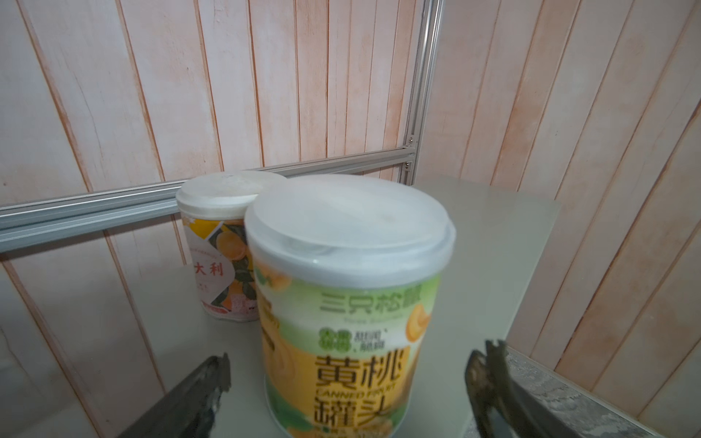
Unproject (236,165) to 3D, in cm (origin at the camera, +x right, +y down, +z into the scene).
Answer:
(-16.2, -8.5, 37.3)

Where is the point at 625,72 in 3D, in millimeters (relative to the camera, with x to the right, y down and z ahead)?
(468, -237, 408)

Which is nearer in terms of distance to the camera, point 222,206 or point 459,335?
point 222,206

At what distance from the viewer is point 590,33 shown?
42.3 centimetres

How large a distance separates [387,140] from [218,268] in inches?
21.91

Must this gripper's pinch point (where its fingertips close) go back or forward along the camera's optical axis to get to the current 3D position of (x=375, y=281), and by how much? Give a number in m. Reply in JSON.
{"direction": "back", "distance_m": 0.030}

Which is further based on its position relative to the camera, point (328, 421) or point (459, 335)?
point (459, 335)

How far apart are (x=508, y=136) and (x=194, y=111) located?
1.957ft

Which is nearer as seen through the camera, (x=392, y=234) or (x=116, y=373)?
(x=392, y=234)

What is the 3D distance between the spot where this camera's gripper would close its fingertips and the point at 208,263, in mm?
92

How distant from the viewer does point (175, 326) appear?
0.149 meters

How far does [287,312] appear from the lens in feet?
0.239

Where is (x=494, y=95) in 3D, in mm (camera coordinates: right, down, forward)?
(329, -264, 534)

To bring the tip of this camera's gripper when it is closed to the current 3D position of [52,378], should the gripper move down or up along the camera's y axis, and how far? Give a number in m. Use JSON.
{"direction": "down", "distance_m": 0.114}

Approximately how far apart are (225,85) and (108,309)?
305mm

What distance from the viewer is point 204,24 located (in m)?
0.297

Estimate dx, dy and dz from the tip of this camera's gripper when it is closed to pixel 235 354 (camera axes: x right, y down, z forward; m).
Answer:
(-0.058, 0.015, 0.040)

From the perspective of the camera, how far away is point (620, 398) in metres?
0.518

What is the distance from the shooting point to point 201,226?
12.8 cm

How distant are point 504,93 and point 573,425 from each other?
0.609 meters

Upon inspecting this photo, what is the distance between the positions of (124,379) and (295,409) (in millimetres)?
399

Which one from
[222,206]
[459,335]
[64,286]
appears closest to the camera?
[222,206]

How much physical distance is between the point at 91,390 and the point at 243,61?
44.9 centimetres

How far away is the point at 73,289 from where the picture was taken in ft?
0.906

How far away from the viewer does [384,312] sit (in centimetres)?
6.9

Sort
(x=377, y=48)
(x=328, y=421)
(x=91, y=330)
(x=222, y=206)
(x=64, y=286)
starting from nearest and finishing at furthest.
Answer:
1. (x=328, y=421)
2. (x=222, y=206)
3. (x=64, y=286)
4. (x=91, y=330)
5. (x=377, y=48)

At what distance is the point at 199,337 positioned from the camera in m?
0.143
